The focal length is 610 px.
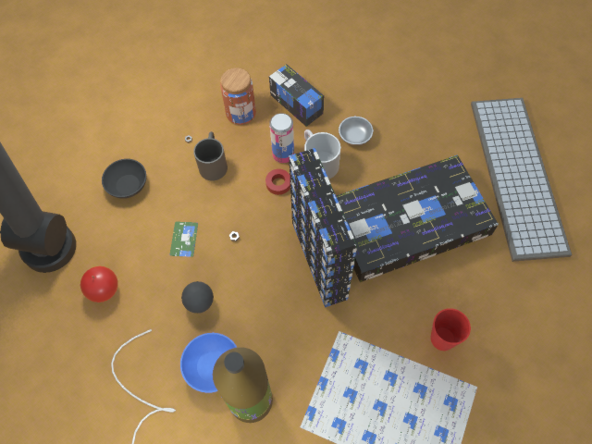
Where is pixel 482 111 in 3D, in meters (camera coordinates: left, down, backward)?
(-0.462, -0.274, -1.502)

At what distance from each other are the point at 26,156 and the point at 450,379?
43.93 inches

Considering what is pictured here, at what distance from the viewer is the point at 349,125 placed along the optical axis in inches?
59.01

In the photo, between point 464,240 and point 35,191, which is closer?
point 464,240

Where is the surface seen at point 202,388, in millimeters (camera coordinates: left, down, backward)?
(186, 331, -1200)

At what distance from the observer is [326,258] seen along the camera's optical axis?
3.570 feet

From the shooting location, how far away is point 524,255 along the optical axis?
1328 mm

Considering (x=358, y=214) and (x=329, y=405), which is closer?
(x=329, y=405)

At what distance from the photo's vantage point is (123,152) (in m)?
1.487

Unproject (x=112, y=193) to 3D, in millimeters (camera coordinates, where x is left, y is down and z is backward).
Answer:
(427, -66, -1411)

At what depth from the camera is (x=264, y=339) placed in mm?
1268

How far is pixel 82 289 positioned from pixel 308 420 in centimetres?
53.7

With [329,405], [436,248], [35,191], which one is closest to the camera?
[329,405]

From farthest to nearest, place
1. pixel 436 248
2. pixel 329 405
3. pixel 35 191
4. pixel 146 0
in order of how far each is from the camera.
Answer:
pixel 146 0
pixel 35 191
pixel 436 248
pixel 329 405

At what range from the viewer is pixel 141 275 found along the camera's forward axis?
1.339 meters

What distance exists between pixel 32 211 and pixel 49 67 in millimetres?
577

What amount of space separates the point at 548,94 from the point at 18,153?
4.372 feet

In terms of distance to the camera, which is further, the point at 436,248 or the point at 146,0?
the point at 146,0

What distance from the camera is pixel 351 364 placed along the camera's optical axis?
4.069ft

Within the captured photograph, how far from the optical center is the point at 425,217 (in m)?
1.329

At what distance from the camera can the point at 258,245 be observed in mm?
1366

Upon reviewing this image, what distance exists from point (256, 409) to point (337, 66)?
922mm

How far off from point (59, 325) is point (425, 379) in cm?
77.3
